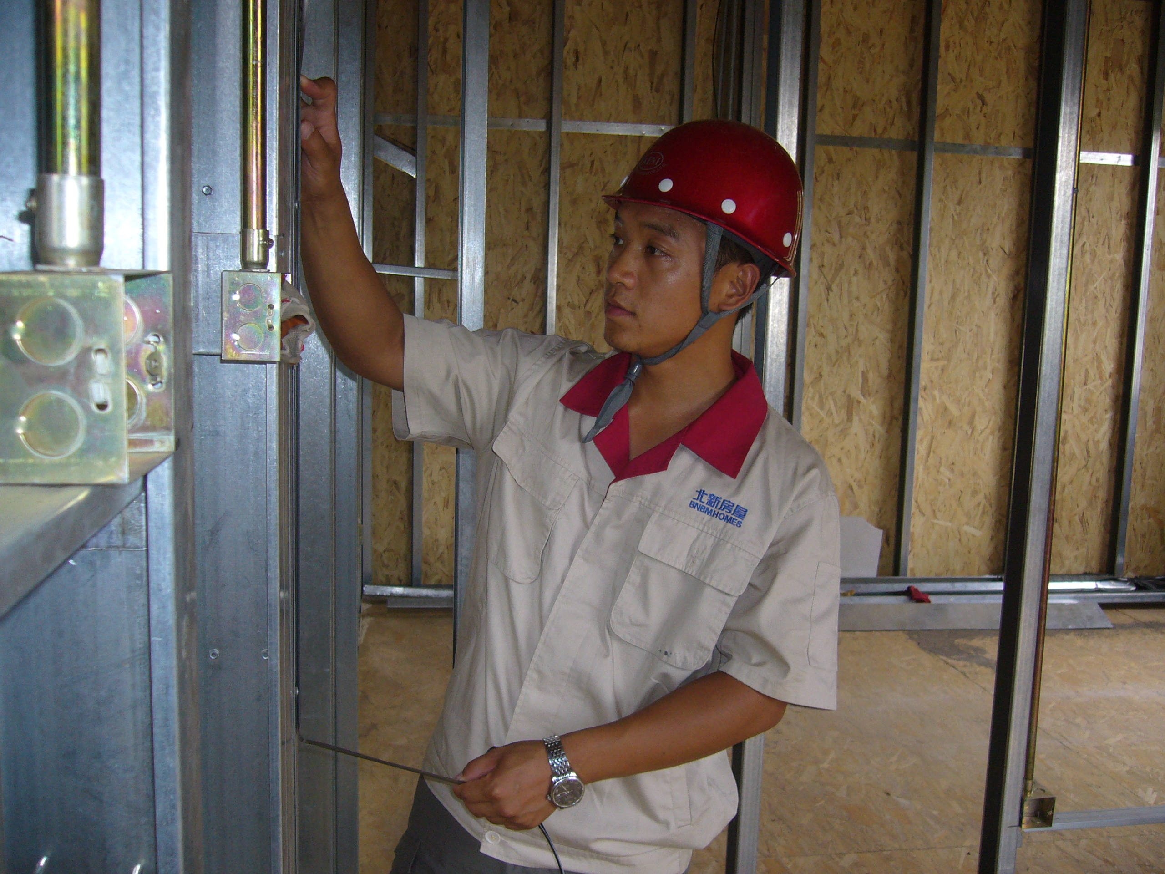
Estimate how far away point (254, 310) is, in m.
1.022
